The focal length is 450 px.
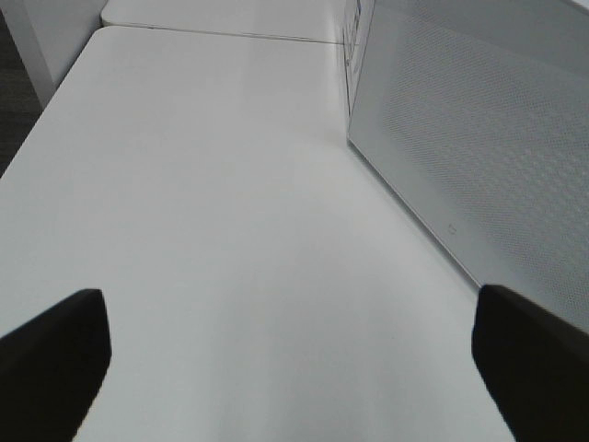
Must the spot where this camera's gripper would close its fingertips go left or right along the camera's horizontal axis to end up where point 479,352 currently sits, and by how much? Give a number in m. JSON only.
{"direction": "right", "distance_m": 0.049}

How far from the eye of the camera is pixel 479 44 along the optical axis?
0.30 meters

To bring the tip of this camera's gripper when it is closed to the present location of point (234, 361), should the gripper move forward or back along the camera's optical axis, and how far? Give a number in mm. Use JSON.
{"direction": "forward", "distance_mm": 200}

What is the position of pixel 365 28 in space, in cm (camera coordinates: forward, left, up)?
(41.8, -6.7, 15.8)

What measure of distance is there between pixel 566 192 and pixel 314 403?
0.677ft

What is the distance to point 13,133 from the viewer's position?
1585mm

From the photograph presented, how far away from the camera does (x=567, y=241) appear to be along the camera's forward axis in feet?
0.93

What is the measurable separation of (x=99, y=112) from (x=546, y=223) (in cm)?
43.5

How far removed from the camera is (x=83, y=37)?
1.965 ft

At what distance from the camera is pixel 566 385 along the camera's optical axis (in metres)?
0.09

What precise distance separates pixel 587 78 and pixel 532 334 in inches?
7.97

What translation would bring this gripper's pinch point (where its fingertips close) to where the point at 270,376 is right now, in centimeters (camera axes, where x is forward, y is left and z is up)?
(19.5, 1.6, -8.9)

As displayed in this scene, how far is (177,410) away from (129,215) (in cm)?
17.5

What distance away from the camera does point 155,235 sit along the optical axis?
39.0cm

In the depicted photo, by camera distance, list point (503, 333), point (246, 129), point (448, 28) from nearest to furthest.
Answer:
point (503, 333) < point (448, 28) < point (246, 129)

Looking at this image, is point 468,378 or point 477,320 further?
point 468,378

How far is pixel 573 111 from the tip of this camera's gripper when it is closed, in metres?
0.22

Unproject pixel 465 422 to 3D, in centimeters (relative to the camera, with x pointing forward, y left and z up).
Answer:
(30.2, -11.4, -14.6)

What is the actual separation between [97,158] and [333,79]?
0.29 meters

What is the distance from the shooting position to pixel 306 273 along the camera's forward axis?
0.37 meters

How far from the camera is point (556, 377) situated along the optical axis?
8.9 cm

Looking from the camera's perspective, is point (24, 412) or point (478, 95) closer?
point (24, 412)

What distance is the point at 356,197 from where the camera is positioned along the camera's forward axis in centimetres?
43.1

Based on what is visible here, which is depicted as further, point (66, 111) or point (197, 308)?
point (66, 111)

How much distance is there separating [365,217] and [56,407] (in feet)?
1.12

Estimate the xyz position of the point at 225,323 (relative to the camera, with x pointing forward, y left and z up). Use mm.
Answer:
(339, 50, -91)

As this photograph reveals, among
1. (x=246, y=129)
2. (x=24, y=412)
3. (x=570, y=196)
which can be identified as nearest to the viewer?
(x=24, y=412)
